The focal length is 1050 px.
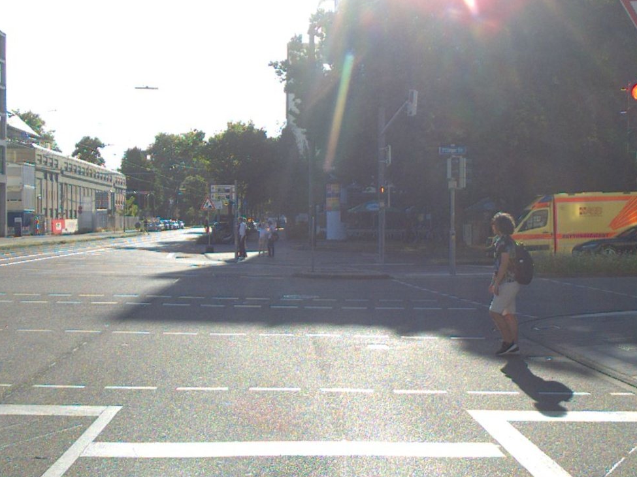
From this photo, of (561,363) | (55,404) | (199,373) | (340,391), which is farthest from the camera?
(561,363)

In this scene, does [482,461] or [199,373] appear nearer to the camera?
[482,461]

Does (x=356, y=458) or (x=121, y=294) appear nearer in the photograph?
(x=356, y=458)

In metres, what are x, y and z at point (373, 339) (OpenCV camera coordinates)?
(0.79, 1.38, 15.16)

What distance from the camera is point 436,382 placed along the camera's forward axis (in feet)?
35.6

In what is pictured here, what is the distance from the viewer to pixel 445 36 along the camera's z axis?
4822 centimetres

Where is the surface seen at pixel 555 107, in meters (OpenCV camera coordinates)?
(10.34, -5.46, 46.15)

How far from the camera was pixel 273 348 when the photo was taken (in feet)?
45.4

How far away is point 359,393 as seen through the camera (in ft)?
33.1

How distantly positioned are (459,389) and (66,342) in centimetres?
606

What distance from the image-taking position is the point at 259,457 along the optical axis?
279 inches

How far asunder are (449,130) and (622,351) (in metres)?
34.2

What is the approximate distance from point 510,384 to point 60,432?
4803mm

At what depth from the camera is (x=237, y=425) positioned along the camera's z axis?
838 centimetres

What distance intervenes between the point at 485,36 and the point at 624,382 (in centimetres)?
3763

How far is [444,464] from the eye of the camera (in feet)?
23.2

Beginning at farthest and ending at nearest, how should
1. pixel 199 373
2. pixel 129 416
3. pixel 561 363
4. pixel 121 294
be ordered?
pixel 121 294 > pixel 561 363 > pixel 199 373 > pixel 129 416

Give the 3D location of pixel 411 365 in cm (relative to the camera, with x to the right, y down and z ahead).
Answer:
(110, 142, 1242)

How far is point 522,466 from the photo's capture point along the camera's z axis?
23.0ft

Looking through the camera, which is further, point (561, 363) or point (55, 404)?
point (561, 363)

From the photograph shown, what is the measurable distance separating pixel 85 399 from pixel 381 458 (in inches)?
140

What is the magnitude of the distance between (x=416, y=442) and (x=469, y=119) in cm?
3998

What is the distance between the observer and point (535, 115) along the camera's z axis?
1798 inches
